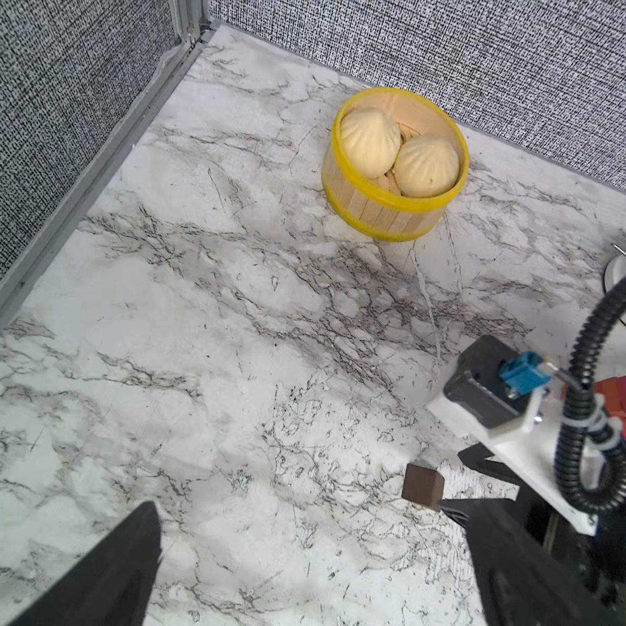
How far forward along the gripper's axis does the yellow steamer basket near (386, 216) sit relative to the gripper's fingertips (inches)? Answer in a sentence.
Measured along the approach axis, the fingertips are short of the yellow steamer basket near (386, 216) by 13.1 inches.
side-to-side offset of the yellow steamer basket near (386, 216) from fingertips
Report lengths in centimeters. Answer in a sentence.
The side offset from the fingertips to the yellow steamer basket near (386, 216) works out to 8.8 centimeters to the right.
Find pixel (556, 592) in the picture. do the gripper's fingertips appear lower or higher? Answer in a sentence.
The gripper's fingertips are higher in the picture.
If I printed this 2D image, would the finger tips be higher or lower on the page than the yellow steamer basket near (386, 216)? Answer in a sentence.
The finger tips are lower in the 2D image.
